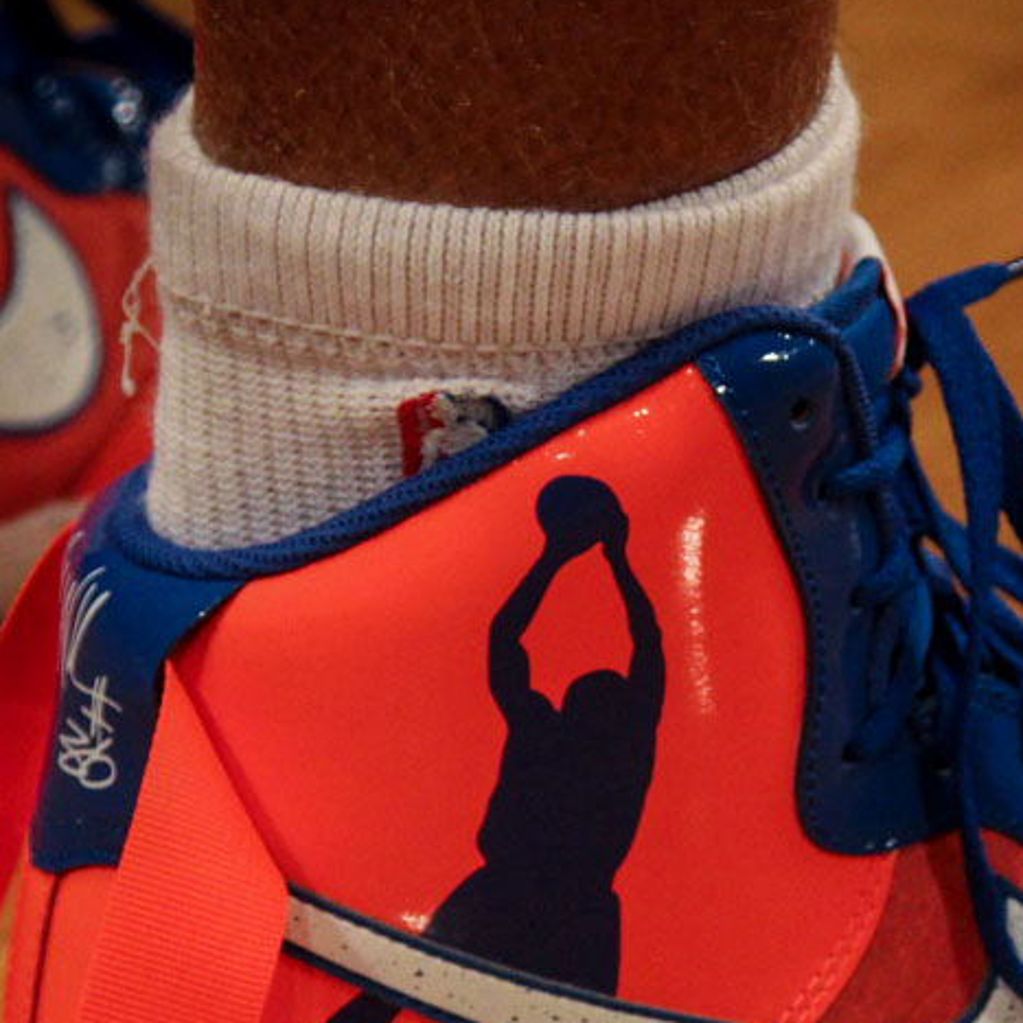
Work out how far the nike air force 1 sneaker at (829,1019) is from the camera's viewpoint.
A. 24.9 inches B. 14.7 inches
A. 24.9 inches
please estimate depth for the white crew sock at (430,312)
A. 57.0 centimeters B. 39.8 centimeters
A. 57.0 centimeters
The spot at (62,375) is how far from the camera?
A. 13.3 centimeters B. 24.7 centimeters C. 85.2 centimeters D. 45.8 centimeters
C. 85.2 centimeters
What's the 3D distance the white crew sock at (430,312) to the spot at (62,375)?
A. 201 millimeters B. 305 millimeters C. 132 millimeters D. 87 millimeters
B. 305 millimeters
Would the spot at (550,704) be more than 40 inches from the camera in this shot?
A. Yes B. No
B. No
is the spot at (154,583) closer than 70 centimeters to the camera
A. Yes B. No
A. Yes
